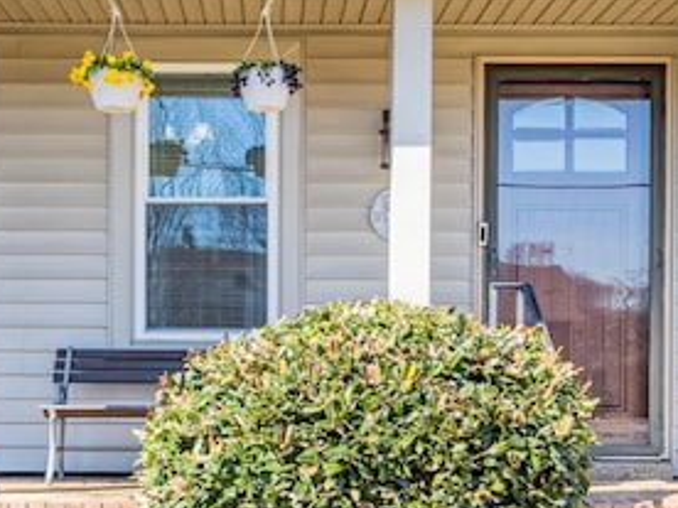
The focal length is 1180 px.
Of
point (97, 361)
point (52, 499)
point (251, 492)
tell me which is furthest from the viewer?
point (97, 361)

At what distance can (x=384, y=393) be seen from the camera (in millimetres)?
3440

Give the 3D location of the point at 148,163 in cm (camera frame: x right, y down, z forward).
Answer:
(-99, -47, 610)

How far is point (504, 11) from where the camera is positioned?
5976mm

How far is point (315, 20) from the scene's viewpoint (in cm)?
608

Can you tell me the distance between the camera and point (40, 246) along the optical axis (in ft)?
19.6

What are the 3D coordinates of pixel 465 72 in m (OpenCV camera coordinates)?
(0.64, -0.93, 6.32)

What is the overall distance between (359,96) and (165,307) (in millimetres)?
1487

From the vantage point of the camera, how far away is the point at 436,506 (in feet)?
10.9

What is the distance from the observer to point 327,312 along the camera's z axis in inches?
153

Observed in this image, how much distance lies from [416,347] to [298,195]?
263cm

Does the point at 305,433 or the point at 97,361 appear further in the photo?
the point at 97,361

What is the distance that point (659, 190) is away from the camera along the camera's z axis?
640 cm

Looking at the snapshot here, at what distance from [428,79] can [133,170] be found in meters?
1.76

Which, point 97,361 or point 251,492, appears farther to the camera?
point 97,361

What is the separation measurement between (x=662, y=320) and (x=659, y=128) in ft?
3.26

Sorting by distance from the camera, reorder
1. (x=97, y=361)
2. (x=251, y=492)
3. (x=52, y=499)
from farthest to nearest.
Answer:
1. (x=97, y=361)
2. (x=52, y=499)
3. (x=251, y=492)

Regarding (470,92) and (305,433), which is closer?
(305,433)

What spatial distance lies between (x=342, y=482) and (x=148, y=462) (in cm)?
69

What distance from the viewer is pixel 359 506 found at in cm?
330

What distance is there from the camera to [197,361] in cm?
374

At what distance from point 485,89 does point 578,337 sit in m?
1.39

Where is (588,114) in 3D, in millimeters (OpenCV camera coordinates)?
(1291, -725, 6455)
